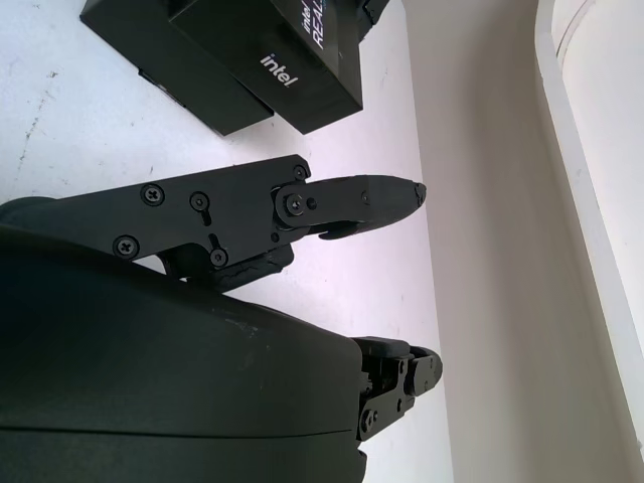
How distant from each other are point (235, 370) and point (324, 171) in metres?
0.299

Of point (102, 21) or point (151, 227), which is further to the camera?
point (102, 21)

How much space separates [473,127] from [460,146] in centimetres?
3.8

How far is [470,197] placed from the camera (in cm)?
61.6

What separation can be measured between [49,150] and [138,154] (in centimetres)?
3.9

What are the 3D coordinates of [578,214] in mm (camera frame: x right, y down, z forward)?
(310, -34, 491)

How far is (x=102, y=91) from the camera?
166mm

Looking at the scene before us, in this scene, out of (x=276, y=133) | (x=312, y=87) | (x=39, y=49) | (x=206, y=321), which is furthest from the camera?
(x=276, y=133)

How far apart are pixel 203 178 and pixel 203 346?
34mm

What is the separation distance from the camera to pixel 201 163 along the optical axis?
216mm

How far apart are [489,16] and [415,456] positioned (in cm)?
71.2

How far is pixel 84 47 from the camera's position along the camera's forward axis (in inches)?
6.35

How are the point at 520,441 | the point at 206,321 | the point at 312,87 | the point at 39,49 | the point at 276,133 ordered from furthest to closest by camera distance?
the point at 520,441, the point at 276,133, the point at 312,87, the point at 39,49, the point at 206,321

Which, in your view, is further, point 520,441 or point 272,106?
point 520,441

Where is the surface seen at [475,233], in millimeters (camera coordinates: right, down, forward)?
(219, -12, 597)

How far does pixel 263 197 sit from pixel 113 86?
0.129 meters

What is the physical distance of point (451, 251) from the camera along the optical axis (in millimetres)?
605

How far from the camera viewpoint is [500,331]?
54.4cm

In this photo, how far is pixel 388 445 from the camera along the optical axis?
1.167ft

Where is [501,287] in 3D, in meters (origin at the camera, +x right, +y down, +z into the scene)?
(0.242, 0.064, 0.559)

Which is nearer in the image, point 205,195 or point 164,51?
point 205,195

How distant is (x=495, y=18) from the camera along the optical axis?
2.256ft

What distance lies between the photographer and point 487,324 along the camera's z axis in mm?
554
